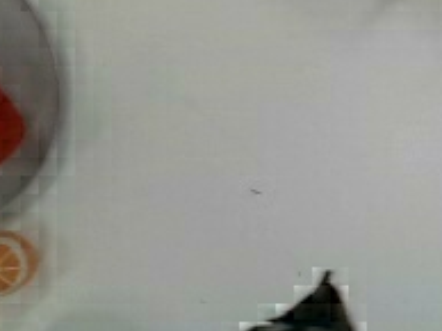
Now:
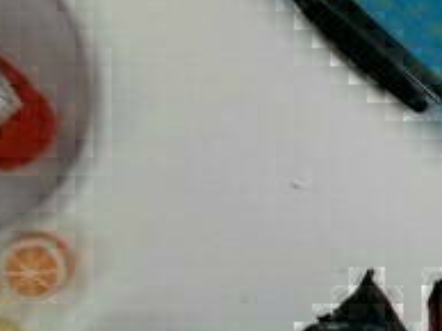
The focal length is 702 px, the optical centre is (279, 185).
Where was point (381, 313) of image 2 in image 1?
on the gripper
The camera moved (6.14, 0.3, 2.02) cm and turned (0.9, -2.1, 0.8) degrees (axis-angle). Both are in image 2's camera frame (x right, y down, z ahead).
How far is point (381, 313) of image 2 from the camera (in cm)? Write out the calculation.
Match in image 1: it moves with the camera, so can't triangulate
Depth: about 15.1 cm
